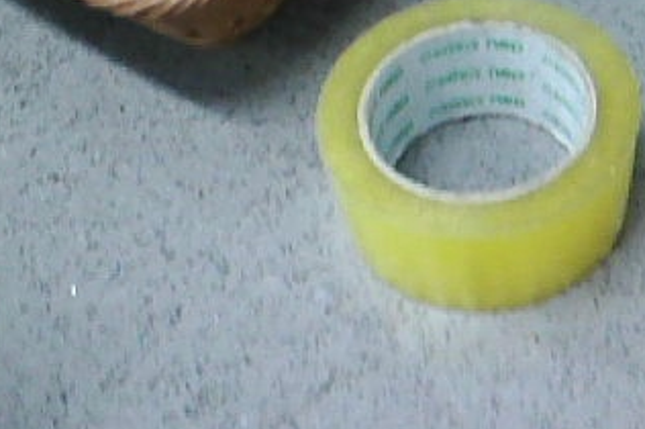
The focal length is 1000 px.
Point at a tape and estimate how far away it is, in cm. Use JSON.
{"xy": [448, 60], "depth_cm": 37.6}
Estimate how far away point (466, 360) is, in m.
0.348
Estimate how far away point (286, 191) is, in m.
0.392
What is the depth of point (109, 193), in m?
0.397
